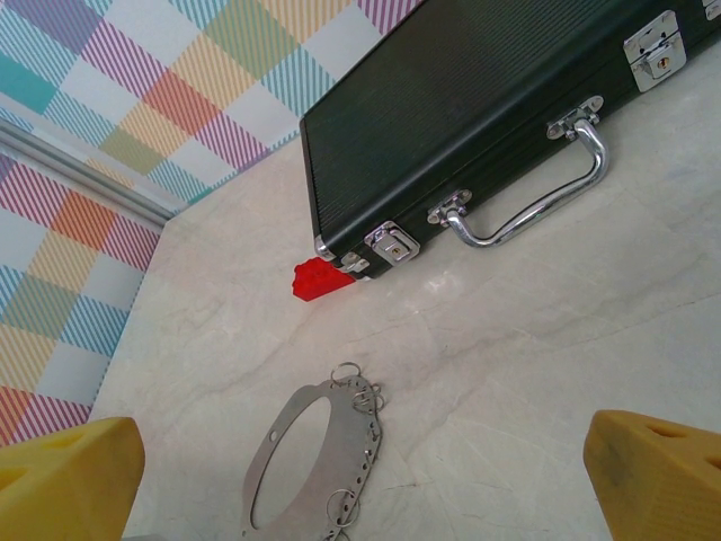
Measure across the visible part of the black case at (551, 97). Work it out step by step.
Real size ≈ 28.2 cm
Endpoints: (306, 165), (686, 61)
Apparent size = √((686 - 306)² + (165 - 61)²) = 394 px
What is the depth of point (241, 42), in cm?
54.2
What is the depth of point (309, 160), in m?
0.408
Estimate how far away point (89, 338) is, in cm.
76.8
